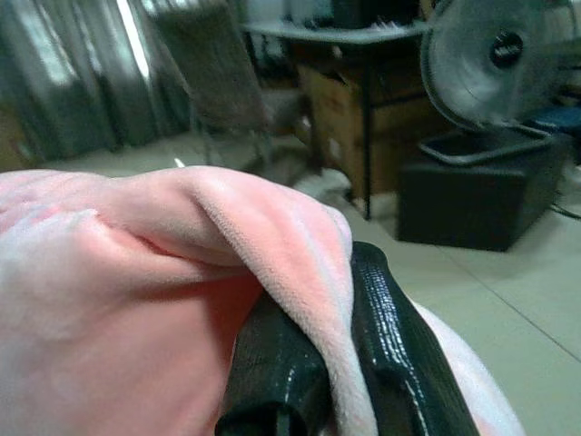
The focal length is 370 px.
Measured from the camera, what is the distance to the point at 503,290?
41.10 inches

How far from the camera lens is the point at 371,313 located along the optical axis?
2.43 inches

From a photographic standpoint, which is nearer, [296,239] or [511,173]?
[296,239]

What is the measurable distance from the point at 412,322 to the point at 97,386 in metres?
0.09

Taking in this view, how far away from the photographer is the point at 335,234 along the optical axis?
7.6 centimetres

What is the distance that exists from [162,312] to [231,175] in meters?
0.04

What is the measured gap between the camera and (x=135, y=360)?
0.10 metres

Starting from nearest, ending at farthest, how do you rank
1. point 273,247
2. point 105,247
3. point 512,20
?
point 273,247 < point 105,247 < point 512,20

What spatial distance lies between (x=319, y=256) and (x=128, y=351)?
6.2cm

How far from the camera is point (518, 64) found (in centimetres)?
105.0

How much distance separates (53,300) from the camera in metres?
0.10

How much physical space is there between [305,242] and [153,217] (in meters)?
0.04

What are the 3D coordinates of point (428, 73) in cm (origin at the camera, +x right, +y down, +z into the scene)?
(37.8, -40.6, 103.8)

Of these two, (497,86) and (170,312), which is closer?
(170,312)

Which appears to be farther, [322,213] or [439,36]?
[439,36]

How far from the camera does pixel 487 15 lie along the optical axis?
3.370 ft

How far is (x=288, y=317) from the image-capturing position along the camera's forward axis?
0.205 feet

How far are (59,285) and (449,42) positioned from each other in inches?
46.56

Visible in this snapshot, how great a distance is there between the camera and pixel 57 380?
0.330 ft

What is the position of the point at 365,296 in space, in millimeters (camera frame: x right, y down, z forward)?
(12, 14, 65)

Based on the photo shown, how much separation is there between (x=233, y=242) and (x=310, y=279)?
17mm

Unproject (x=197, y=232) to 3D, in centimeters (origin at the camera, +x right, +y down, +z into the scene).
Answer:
(-2.1, 0.3, 8.1)

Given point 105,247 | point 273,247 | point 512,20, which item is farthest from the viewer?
point 512,20
